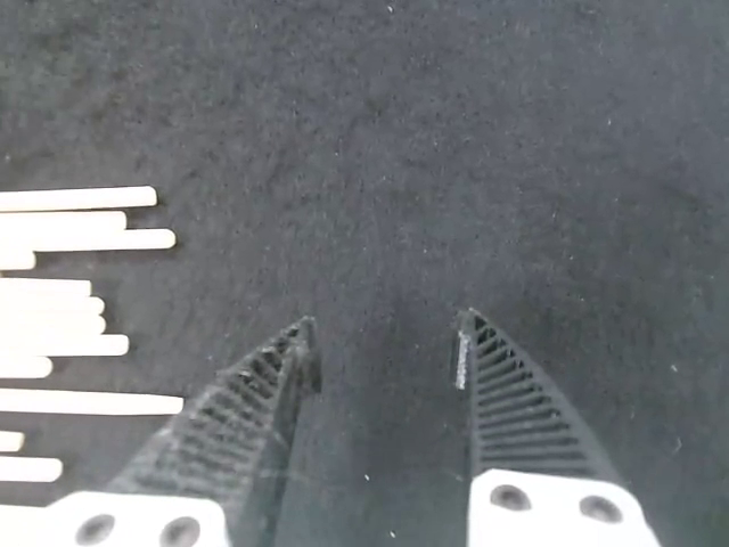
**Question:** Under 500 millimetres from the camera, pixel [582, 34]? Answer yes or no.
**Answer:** yes

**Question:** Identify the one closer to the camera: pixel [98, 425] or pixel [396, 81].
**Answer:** pixel [98, 425]

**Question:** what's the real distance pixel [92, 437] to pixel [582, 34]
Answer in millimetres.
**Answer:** 222

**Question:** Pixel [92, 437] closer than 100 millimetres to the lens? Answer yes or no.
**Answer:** no

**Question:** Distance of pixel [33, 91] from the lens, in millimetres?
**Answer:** 167

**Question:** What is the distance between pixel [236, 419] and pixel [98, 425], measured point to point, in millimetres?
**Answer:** 76

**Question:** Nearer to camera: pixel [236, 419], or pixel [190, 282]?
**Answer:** pixel [236, 419]

